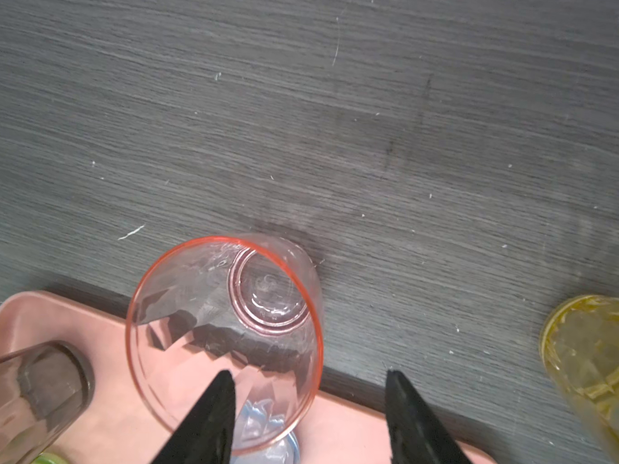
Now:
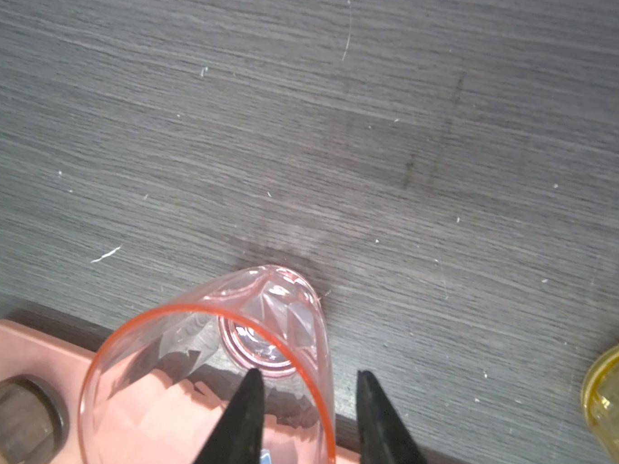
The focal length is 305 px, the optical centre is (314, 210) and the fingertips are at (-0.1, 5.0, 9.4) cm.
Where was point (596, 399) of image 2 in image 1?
[552, 348]
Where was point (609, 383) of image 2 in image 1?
[563, 334]
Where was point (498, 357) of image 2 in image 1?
[468, 313]
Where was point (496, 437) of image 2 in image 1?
[469, 385]
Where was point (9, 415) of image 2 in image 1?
[41, 373]
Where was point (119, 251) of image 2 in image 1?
[143, 229]
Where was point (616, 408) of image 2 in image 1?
[574, 355]
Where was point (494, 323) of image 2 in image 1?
[464, 284]
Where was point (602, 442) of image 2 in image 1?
[559, 386]
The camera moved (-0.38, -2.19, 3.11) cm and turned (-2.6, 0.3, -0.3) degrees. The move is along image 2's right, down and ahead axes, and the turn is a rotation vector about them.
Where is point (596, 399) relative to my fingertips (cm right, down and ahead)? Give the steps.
Same point in image 1: (552, 348)
Lens distortion: small
Without the rotation = (552, 348) rotated by (2.6, -0.3, 0.3) degrees = (544, 332)
Disparity in y = 332 - 399 = -67 px
Pixels from centre = 332 - 210 = 122 px
Depth = (focal length × move down - pixels from centre × move ahead) / disparity = (305 × (-2.19) - 122 × 3.11) / (-67) = (-667.95 - 379.42) / (-67) = -1047.37 / (-67) = 15.6 cm
Right of the camera ≈ 14.5 cm
Down from the camera ≈ 9.0 cm
From the fingertips = (right, down, depth) - fingertips = (14.5, 9.0, 15.6) - (-0.1, 5.0, 9.4) = (14.6, 4.0, 6.2) cm
Would closing now pinch that exact spot? no
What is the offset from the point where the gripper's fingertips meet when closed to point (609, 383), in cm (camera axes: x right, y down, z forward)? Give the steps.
Same point in image 1: (563, 334)
Lens distortion: small
Without the rotation = (563, 334) rotated by (2.6, -0.3, 0.3) degrees = (556, 319)
Disparity in y = 319 - 383 = -64 px
Pixels from centre = 319 - 210 = 109 px
Depth = (focal length × move down - pixels from centre × move ahead) / disparity = (305 × (-2.19) - 109 × 3.11) / (-64) = (-667.95 - 338.99) / (-64) = -1006.94 / (-64) = 15.7 cm
Right of the camera ≈ 15.3 cm
Down from the camera ≈ 8.3 cm
From the fingertips = (right, down, depth) - fingertips = (15.3, 8.3, 15.7) - (-0.1, 5.0, 9.4) = (15.4, 3.3, 6.3) cm
Would closing now pinch that exact spot? no
